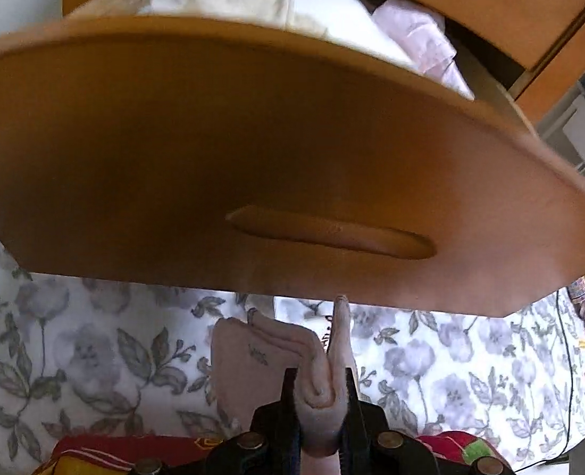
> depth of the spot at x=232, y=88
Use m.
0.082 metres
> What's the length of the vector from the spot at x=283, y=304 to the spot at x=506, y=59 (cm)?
35.3 centimetres
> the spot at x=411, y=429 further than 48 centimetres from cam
no
